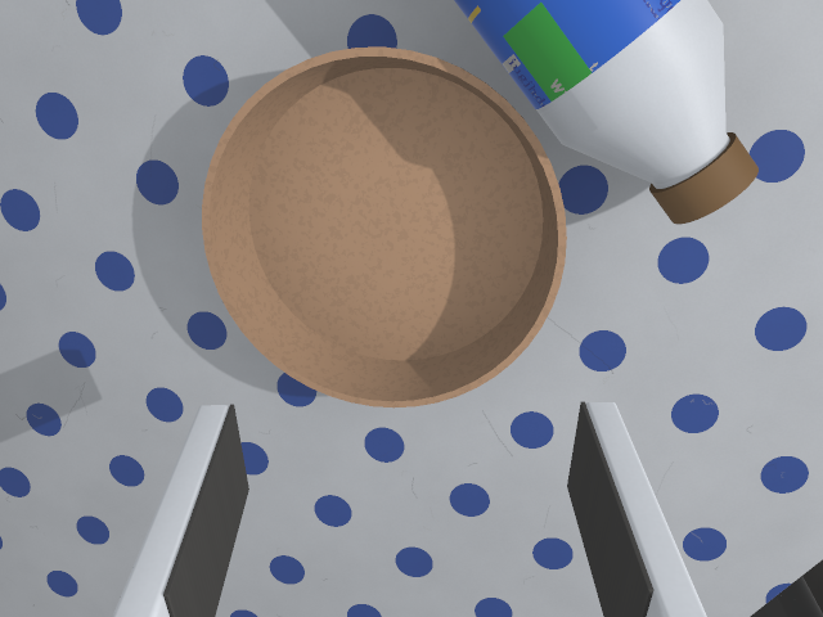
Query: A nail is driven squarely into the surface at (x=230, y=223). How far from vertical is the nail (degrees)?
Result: 81
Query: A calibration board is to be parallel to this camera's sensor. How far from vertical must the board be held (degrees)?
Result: 67
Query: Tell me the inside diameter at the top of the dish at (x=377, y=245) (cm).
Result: 12.6
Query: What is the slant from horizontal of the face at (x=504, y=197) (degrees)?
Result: 0
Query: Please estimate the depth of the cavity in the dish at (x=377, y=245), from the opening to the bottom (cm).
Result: 2.8
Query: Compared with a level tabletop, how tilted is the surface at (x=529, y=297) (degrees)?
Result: 78
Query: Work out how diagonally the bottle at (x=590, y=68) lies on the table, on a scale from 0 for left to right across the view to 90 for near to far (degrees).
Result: 50
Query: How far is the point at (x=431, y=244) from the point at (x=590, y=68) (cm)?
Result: 9.9
